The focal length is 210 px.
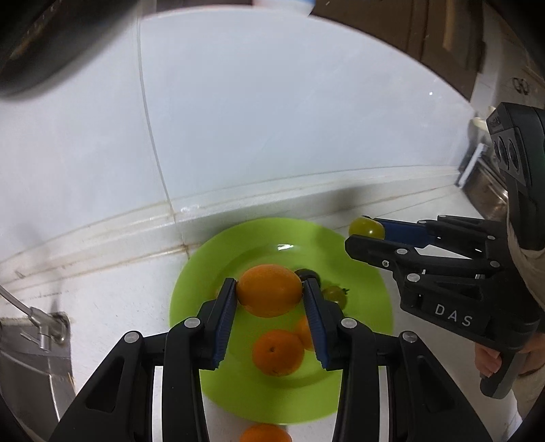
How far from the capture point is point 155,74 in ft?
0.351

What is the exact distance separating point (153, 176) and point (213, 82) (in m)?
0.102

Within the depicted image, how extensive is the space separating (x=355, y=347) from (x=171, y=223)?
0.206 meters

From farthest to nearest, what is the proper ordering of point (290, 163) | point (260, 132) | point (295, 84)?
1. point (290, 163)
2. point (260, 132)
3. point (295, 84)

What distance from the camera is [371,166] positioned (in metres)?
0.276

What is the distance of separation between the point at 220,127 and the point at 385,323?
24.3 cm

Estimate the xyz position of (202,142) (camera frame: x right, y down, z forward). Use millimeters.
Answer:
(-60, -79, 169)

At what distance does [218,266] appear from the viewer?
0.686 ft

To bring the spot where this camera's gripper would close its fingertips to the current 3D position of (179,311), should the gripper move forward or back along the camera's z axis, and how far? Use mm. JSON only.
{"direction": "forward", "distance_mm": 37}

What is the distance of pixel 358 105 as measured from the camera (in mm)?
191

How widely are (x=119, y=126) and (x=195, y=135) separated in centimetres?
7.0

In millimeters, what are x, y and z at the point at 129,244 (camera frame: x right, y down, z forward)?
(-161, 16, 201)

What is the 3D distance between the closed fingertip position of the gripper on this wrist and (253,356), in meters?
0.067

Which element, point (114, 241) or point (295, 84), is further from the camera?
point (114, 241)

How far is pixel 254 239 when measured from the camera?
23.4 cm

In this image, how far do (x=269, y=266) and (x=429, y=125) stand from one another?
1.204 ft

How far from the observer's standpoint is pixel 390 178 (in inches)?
11.78

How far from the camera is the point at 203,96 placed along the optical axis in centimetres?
13.8

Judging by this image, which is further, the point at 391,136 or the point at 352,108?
the point at 391,136

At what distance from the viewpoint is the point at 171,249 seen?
0.758 feet

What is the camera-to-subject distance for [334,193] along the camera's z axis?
0.269 metres

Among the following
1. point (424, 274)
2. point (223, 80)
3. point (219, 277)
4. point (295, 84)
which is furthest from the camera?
point (219, 277)

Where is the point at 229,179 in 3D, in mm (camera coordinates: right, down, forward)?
(-42, -54, 212)

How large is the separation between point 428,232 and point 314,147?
15.1cm

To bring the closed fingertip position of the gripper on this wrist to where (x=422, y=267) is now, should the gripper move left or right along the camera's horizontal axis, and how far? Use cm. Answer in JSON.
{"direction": "right", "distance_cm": 7.9}

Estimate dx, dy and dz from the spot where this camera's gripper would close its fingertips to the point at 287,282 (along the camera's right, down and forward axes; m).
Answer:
(0.009, -0.008, -0.026)

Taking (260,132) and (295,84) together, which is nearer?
(295,84)
